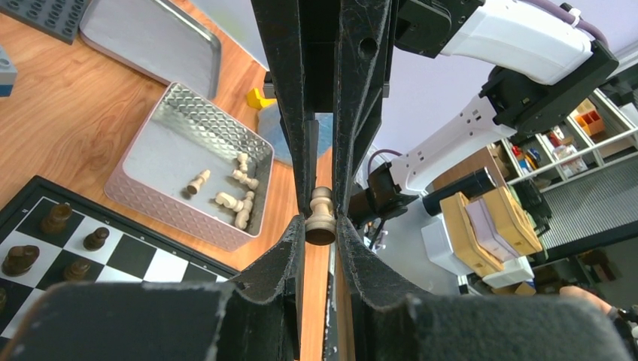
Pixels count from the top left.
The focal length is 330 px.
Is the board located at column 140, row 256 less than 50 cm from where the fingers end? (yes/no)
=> yes
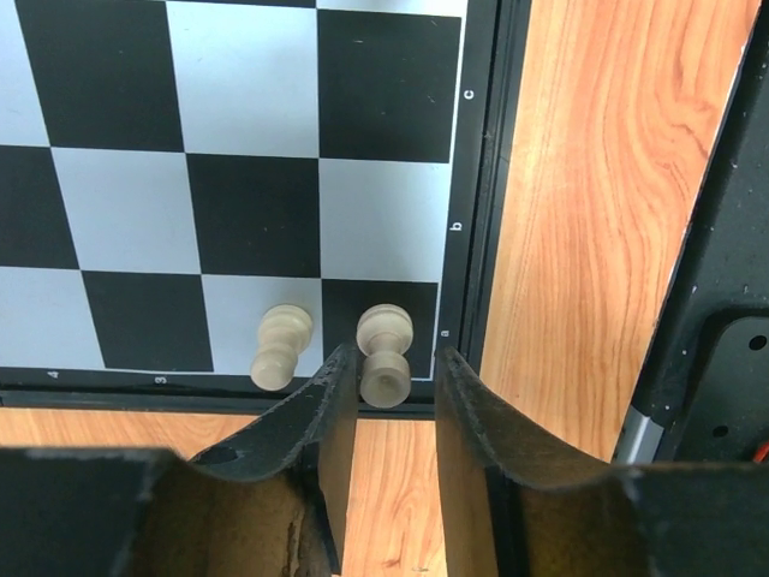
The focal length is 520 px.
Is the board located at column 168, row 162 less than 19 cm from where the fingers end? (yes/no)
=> yes
